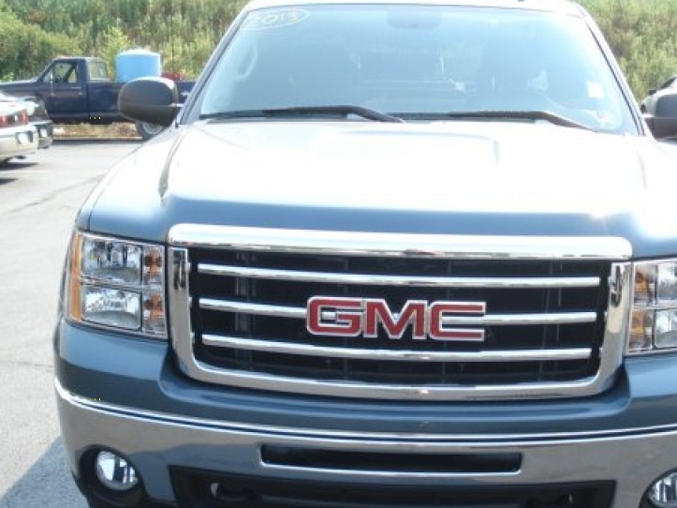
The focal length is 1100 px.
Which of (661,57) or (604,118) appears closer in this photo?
(604,118)

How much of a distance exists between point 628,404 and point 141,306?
1335 mm

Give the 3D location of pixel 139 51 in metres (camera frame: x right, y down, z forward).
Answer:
(-4.79, -4.90, 26.89)

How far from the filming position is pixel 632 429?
9.18 ft

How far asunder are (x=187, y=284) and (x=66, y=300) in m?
0.50

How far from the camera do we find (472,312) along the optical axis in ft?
9.26

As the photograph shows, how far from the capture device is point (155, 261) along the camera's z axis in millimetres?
2998

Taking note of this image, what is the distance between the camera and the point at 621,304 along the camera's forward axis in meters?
2.86

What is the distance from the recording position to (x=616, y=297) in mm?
2854

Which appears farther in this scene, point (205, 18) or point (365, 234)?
point (205, 18)

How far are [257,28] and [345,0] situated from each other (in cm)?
42

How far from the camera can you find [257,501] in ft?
9.56

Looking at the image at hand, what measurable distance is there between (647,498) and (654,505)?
0.06 meters

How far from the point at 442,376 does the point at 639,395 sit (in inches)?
20.3

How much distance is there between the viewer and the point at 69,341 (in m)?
3.10

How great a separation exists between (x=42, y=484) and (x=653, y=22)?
34.1m

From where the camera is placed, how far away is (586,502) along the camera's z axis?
287cm

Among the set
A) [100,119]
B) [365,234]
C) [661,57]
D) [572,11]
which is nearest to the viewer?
[365,234]

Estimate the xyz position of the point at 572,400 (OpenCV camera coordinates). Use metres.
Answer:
(0.62, 0.39, 2.86)

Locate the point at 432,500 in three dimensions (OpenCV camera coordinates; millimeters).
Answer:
(242, 636, 2807)

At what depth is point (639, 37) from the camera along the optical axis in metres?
33.9

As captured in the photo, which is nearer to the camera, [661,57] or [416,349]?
[416,349]

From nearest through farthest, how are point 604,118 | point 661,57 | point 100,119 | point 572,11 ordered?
1. point 604,118
2. point 572,11
3. point 100,119
4. point 661,57
